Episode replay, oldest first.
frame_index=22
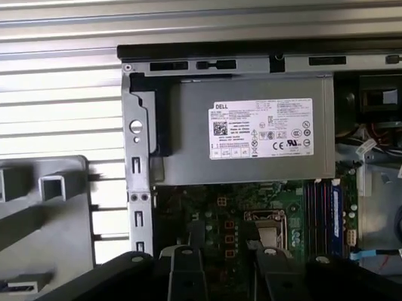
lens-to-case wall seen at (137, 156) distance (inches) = 8.2
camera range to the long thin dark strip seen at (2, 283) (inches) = 14.5
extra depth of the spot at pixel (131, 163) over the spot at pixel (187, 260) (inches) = 3.8
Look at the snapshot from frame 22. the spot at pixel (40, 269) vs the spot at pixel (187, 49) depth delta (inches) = 6.7
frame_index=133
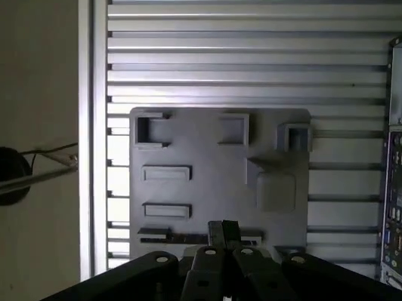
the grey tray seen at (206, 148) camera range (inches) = 14.2
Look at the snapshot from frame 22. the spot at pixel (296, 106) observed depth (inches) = 8.7
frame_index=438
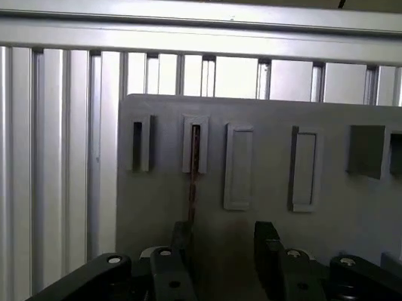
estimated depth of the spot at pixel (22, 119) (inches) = 8.1
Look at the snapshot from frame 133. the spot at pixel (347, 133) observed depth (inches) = 14.2
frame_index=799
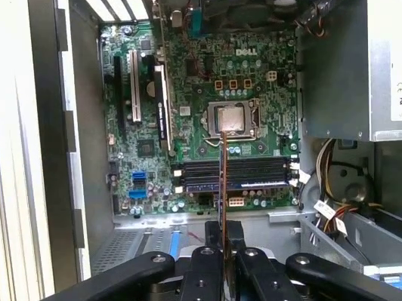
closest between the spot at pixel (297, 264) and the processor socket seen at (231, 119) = spot at pixel (297, 264)
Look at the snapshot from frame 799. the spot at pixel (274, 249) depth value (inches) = 16.4
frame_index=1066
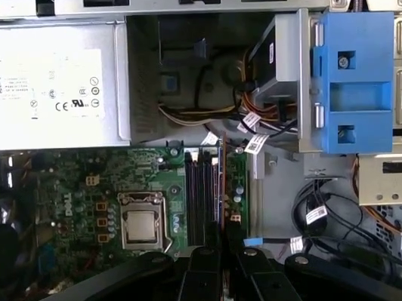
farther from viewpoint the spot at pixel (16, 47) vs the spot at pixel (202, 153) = spot at pixel (202, 153)
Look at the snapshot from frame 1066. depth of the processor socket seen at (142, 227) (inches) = 13.2
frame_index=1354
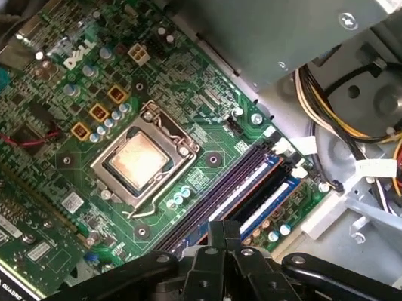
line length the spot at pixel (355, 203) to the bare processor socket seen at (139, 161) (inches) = 6.2
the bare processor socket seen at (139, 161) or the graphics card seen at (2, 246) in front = graphics card
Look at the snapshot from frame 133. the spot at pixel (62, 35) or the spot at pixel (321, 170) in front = spot at pixel (321, 170)
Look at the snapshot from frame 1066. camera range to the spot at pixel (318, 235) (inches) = 12.9
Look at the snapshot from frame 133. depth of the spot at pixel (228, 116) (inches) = 12.8
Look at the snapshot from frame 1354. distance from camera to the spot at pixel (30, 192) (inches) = 8.2
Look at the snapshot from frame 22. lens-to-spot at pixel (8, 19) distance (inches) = 14.5
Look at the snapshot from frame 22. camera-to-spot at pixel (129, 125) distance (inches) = 8.2
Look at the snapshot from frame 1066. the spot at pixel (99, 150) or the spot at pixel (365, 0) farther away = spot at pixel (99, 150)
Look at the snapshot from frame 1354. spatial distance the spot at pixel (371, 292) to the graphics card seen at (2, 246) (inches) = 6.6
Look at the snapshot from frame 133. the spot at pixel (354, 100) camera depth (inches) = 14.1
